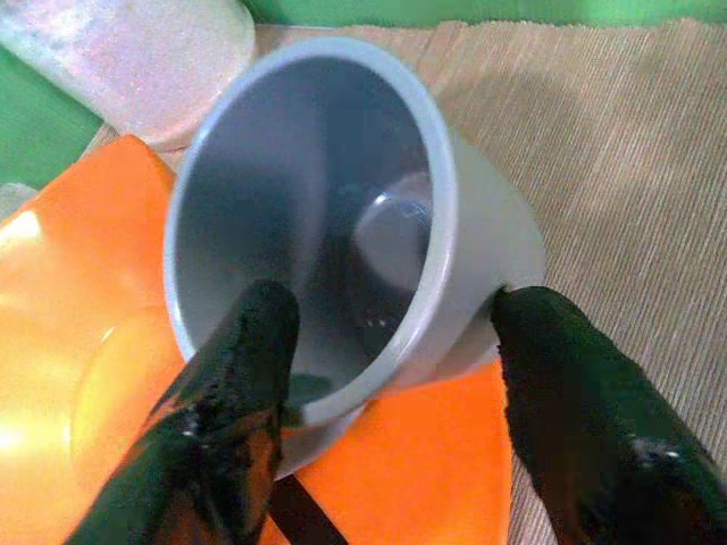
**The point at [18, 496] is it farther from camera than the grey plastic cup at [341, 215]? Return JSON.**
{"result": true}

